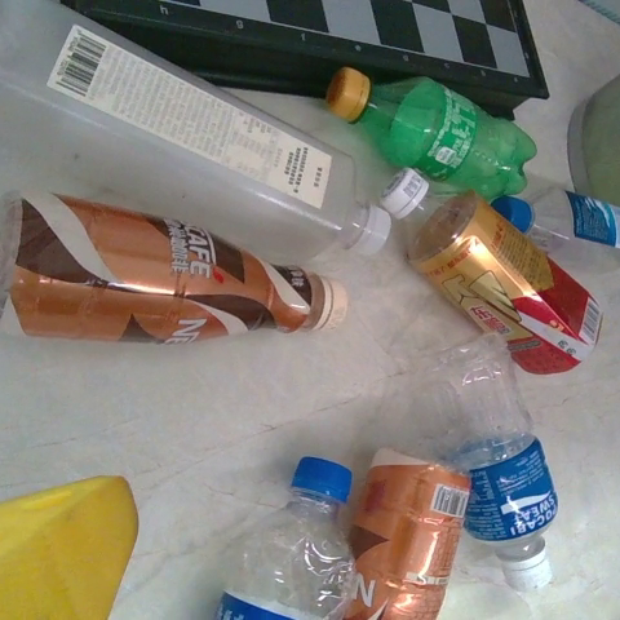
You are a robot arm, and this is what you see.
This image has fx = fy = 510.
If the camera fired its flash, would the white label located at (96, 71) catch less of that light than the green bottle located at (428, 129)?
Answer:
no
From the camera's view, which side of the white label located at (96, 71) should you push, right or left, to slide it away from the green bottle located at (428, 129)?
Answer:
right
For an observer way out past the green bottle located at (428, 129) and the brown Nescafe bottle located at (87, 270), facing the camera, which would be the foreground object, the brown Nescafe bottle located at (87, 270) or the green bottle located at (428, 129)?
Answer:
the green bottle
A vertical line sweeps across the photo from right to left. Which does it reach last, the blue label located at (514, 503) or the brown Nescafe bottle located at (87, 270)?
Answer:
the brown Nescafe bottle
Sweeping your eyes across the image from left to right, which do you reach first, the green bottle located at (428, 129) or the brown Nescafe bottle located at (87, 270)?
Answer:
the brown Nescafe bottle
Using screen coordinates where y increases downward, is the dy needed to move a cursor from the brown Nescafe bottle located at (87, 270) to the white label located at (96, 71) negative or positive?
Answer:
negative
